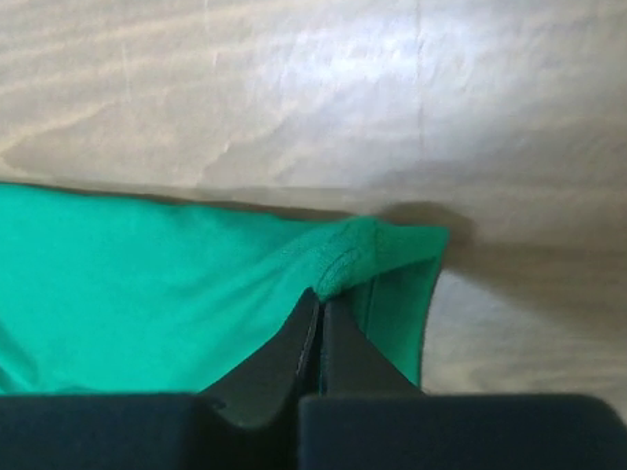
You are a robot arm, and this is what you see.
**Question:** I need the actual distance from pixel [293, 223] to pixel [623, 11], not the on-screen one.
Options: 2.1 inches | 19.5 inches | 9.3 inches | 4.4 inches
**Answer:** 4.4 inches

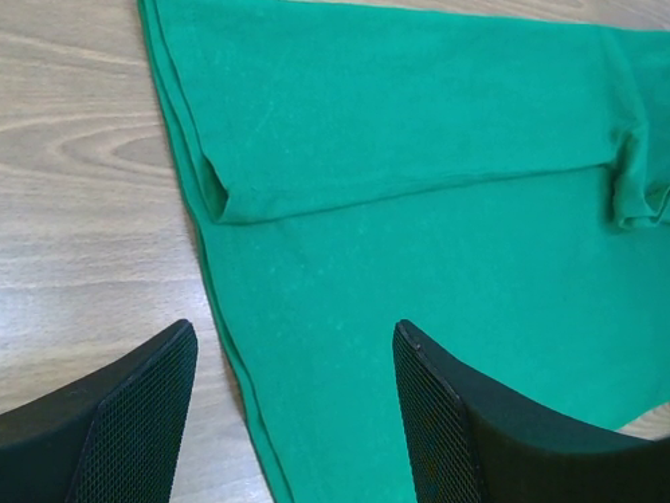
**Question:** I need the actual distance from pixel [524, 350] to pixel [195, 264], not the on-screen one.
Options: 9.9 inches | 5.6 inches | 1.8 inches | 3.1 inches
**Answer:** 9.9 inches

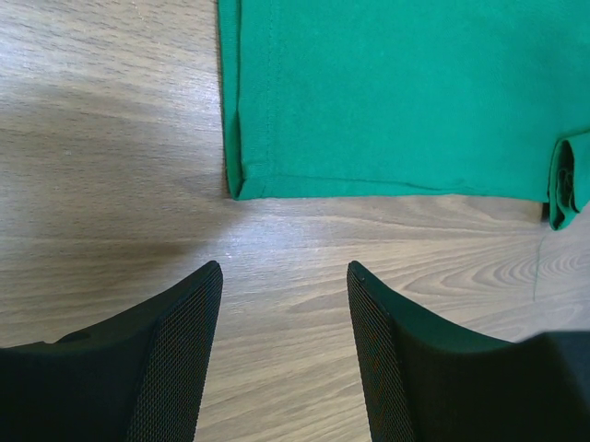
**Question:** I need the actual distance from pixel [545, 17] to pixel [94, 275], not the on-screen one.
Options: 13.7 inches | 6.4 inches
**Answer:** 13.7 inches

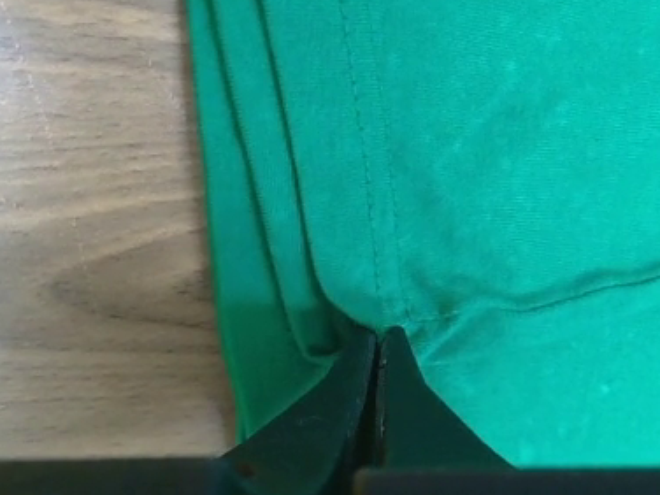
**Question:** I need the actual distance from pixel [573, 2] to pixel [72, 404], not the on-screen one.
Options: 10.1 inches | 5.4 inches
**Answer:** 5.4 inches

